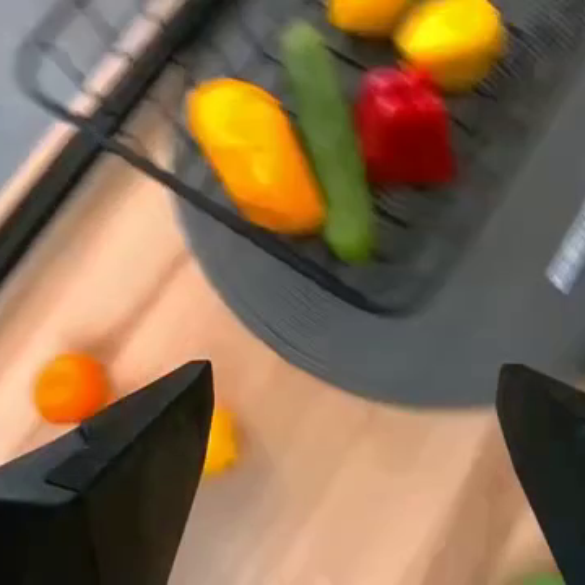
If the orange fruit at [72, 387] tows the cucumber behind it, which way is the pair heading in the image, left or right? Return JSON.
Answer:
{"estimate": "left"}
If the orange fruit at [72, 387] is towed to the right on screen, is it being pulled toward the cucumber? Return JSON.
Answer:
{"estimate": "yes"}
